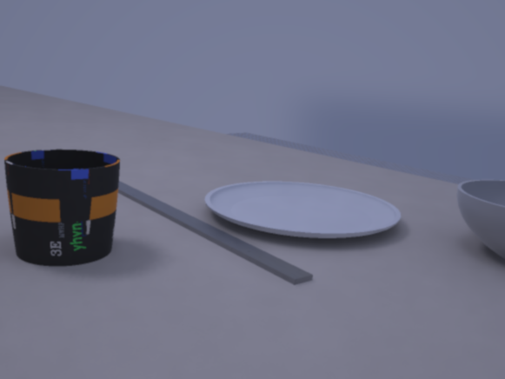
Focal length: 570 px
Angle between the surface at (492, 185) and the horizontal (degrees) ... 84°
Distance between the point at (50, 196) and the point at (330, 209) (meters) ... 0.230 meters
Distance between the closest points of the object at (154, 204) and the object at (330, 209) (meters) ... 0.009 meters
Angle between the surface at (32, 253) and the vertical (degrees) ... 6°
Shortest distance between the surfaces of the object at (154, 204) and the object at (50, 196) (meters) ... 0.058 meters
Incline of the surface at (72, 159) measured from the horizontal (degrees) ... 88°
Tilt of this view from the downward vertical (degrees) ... 77°
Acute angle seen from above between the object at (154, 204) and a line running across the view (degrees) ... 53°
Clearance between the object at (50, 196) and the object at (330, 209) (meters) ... 0.077 meters
